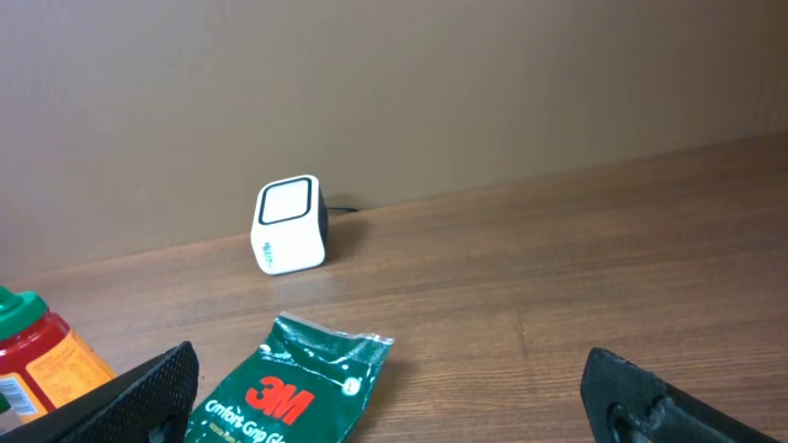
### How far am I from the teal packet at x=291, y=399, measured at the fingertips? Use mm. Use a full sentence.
The Euclidean distance from the gripper fingertips to the teal packet at x=291, y=399 is 249 millimeters.

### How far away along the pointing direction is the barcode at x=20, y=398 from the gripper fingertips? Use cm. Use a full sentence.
In the pointing direction, the distance still to close between the jaws and the barcode at x=20, y=398 is 9.7 centimeters.

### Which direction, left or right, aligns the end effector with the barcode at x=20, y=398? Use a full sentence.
In the photo, the barcode at x=20, y=398 is found to the left of the gripper.

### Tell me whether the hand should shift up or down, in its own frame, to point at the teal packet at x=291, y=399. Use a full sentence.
In the gripper frame, the vertical direction toward the teal packet at x=291, y=399 is down.

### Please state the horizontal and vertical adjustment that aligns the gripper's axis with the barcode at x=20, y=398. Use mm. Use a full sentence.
To line the gripper up with the barcode at x=20, y=398 in its own frame, it should move 221 millimeters left and 123 millimeters down.

